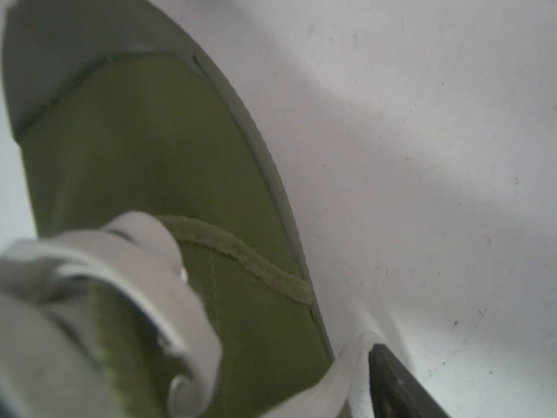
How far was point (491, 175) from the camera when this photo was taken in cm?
14.6

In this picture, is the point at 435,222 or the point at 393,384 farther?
the point at 435,222

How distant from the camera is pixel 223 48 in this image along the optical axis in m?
0.172

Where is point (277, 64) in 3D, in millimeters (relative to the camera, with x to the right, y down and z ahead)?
(-2, -88, 166)

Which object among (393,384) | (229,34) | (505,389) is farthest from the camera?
(229,34)

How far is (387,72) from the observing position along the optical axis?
0.157 metres

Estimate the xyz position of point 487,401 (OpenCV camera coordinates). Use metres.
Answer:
(0.110, 0.095, 0.138)

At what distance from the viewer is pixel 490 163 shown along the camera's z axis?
14.7cm

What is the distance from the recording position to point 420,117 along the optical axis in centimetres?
15.3

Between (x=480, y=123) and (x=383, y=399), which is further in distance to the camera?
(x=480, y=123)

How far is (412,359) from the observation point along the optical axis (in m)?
0.144

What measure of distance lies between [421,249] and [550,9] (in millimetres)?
139

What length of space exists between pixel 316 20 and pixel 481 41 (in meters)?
0.094

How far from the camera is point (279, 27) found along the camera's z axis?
0.551 feet

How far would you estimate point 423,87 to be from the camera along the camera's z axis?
0.154 m

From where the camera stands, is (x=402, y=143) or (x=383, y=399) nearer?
(x=383, y=399)

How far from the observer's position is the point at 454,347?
142 mm

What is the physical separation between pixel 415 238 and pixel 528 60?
107 mm

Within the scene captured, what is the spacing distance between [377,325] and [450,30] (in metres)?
0.165

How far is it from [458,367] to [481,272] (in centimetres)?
4.9

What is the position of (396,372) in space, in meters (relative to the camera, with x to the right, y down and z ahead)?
(0.036, 0.047, 0.079)

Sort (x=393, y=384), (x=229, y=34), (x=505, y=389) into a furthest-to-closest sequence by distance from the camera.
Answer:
(x=229, y=34)
(x=505, y=389)
(x=393, y=384)

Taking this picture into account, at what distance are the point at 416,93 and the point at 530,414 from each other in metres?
0.170
